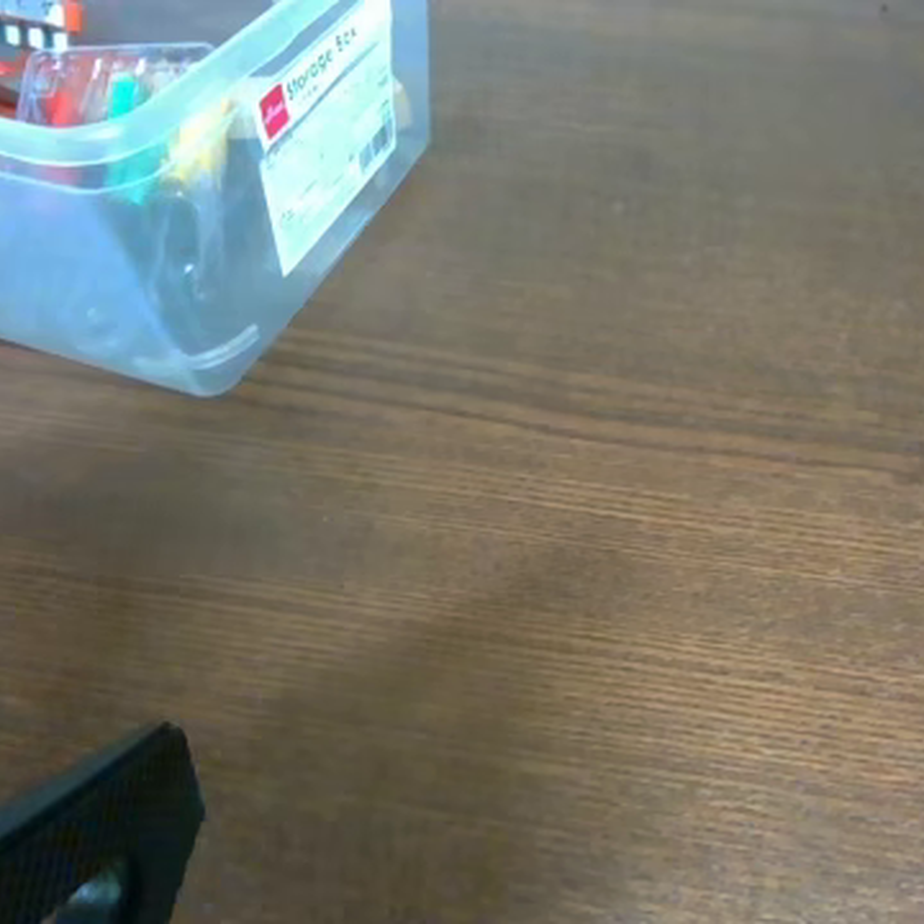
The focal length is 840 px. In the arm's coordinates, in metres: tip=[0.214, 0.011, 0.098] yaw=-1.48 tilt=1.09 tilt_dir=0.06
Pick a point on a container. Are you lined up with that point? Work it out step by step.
Container: pixel (155, 283)
Going straight down, the gripper lands: below the image
Offset right in the image: about -0.110 m
Offset up in the image: about 0.138 m
Image right, in the arm's axes = (cos(yaw), sin(yaw)) = (cos(-1.48), sin(-1.48)) = (0.091, -0.996)
Image up, in the arm's axes = (-sin(yaw), cos(yaw)) = (0.996, 0.091)
Move = offset right * image right + offset up * image up = -0.110 * (0.091, -0.996) + 0.138 * (0.996, 0.091) = (0.127, 0.122) m
Goal = tip + move = (0.214, 0.011) + (0.127, 0.122) = (0.341, 0.133) m
Distance to move = sqrt(0.127^2 + 0.122^2) = 0.176 m
Lined up (within 0.02 m)? 0.176 >= 0.02, so no
